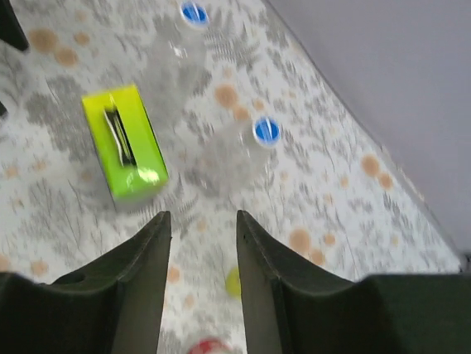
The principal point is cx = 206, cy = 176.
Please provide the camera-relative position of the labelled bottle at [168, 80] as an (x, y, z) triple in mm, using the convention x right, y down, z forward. (-60, -151, 516)
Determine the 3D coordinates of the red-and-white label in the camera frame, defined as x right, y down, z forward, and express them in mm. (5, 204, 389)
